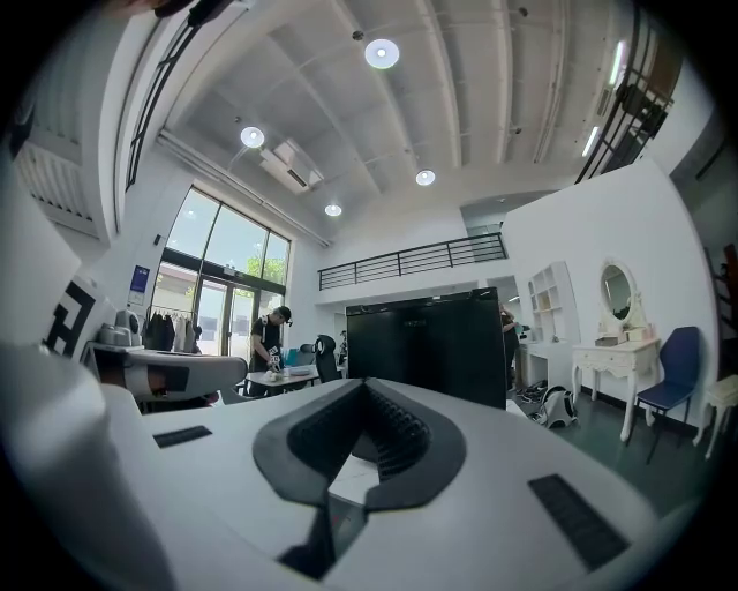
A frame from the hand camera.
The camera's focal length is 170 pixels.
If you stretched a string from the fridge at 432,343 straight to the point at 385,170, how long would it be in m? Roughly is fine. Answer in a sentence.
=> The Euclidean distance from the fridge at 432,343 to the point at 385,170 measures 6.1 m.
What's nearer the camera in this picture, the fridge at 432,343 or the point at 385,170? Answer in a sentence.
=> In the depth comparison of the fridge at 432,343 and the point at 385,170, the closer one is the fridge at 432,343.
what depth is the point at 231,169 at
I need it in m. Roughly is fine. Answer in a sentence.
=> From where the picture was taken, the point at 231,169 is about 3.2 m away.
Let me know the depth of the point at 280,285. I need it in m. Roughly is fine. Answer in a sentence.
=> From the viewpoint of this photo, the point at 280,285 is 5.1 m away.
